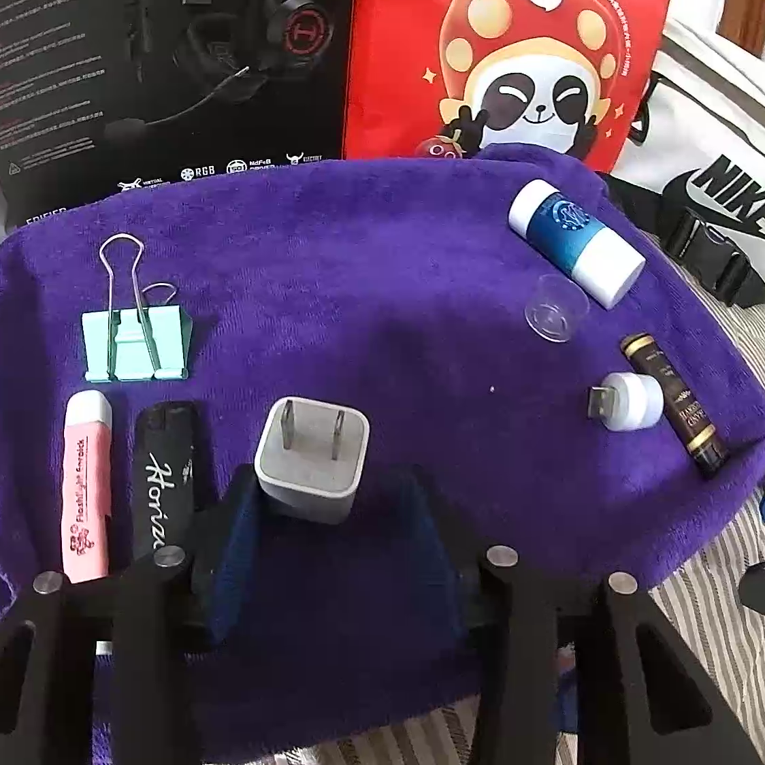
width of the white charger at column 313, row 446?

2.7 centimeters

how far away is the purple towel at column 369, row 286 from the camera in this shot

18.2 centimeters

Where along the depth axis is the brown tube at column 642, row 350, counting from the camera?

16.0 centimeters

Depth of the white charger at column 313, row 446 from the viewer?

10.7 centimeters

